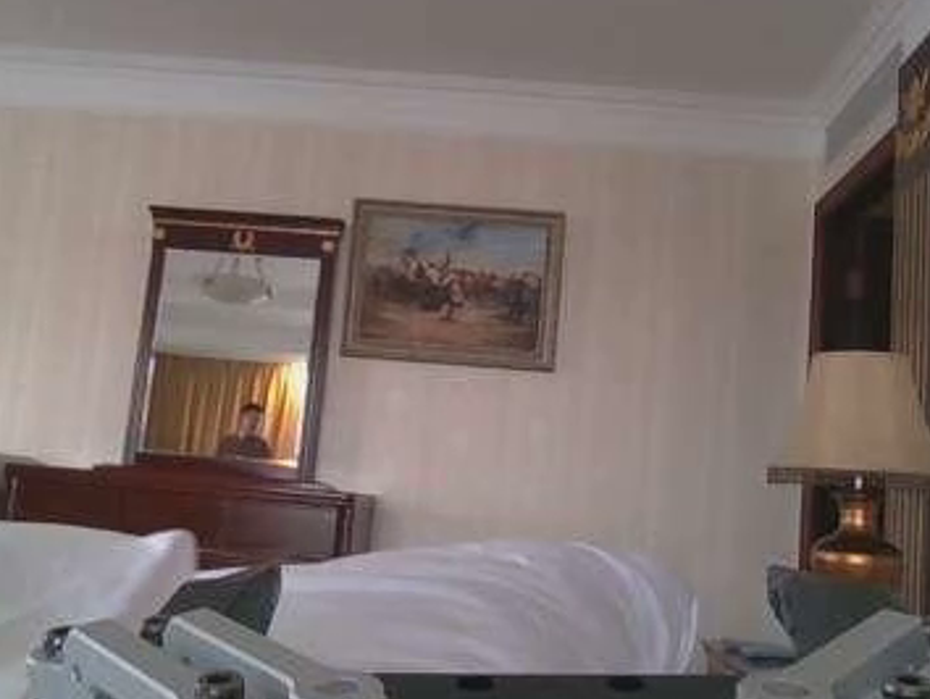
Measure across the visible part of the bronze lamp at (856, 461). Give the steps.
Physical span ≈ 30.9 cm
Endpoints: (792, 437), (925, 488)
Apparent span = √((925 − 792)² + (488 − 437)²) = 142 px
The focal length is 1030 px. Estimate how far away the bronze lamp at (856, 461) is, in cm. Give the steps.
Depth = focal length × physical span / apparent span = 1030 × 30.9 / 142 = 224.1 cm
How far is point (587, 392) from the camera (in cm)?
368.6
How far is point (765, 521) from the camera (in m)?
3.59
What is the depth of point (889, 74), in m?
3.08
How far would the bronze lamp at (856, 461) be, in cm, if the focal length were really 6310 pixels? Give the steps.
Depth = focal length × physical span / apparent span = 6310 × 30.9 / 142 = 1373.1 cm
